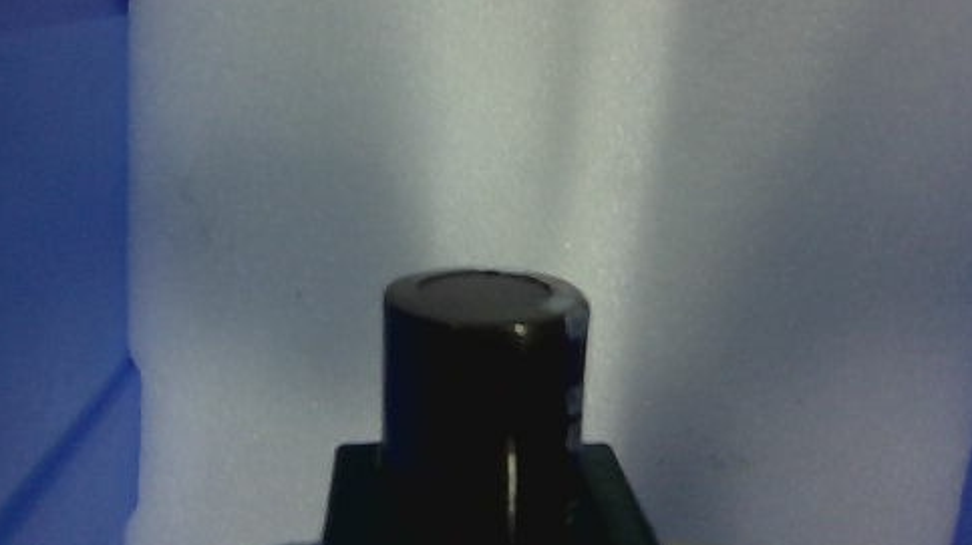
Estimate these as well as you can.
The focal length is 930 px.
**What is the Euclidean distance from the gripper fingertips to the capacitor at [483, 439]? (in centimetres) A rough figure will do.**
5

